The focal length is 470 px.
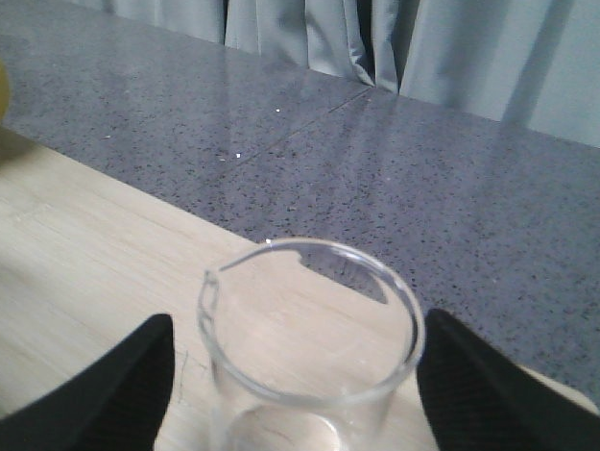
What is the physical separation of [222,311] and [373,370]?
0.193 ft

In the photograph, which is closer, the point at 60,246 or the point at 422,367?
the point at 422,367

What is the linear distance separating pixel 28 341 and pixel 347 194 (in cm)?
19.5

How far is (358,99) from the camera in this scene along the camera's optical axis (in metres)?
0.462

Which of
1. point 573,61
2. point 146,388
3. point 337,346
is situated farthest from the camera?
point 573,61

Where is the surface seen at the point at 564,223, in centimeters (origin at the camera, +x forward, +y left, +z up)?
(29.9, -16.8, 0.1)

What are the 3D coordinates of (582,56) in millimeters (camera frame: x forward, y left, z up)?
(421, -254, 152)

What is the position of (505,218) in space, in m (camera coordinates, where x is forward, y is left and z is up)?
(0.297, -0.130, 0.004)

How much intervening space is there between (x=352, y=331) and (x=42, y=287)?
0.388 ft

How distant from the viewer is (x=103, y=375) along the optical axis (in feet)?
0.277

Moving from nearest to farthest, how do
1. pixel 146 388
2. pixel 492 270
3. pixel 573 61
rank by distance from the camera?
pixel 146 388, pixel 492 270, pixel 573 61

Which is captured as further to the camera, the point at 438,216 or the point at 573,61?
the point at 573,61

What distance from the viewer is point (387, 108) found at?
0.449 m

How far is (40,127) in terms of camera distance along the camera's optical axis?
0.333 metres

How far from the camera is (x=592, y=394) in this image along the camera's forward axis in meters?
0.188

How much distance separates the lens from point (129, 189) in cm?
24.3

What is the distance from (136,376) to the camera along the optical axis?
8.9 centimetres

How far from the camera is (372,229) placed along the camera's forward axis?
0.888 ft

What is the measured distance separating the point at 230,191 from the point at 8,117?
0.182 m

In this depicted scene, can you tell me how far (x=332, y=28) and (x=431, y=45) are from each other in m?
0.106

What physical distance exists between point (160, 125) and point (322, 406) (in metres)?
0.299

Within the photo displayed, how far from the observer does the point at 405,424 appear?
0.147 metres

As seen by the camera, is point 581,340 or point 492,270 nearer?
point 581,340
